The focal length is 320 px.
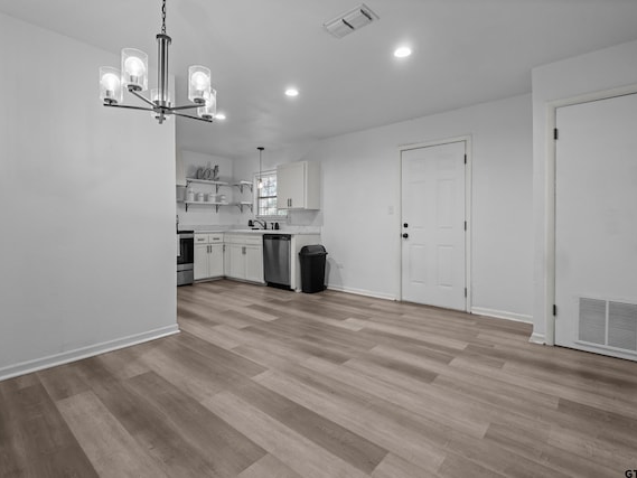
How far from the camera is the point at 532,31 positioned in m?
2.49

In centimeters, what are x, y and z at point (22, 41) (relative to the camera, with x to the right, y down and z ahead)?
(-213, -142, 226)

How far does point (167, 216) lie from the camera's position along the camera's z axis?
307 cm

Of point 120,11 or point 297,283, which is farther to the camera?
point 297,283

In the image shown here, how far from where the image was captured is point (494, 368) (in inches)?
98.3

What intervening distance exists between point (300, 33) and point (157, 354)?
2804 millimetres

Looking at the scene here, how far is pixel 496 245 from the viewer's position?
386 centimetres

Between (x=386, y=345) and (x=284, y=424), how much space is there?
1437 mm

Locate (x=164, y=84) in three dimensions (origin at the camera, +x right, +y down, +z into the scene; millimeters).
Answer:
(-874, -872, 1803)

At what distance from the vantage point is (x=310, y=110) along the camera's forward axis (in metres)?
4.12

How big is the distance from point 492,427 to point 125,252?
296cm

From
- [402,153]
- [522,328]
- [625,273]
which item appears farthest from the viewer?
[402,153]

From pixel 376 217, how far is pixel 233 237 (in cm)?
288

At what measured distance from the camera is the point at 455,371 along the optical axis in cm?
244

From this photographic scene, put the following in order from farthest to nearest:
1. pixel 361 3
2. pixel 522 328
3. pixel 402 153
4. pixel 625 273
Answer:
1. pixel 402 153
2. pixel 522 328
3. pixel 625 273
4. pixel 361 3

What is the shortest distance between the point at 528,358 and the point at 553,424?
98cm

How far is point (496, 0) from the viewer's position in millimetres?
2148

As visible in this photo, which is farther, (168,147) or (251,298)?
(251,298)

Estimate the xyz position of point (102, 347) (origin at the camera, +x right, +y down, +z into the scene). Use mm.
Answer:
(-1811, 908, 2658)

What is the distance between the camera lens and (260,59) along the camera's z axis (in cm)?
285

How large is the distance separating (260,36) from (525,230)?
131 inches

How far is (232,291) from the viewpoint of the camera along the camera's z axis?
5.22 m

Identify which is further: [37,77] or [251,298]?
[251,298]
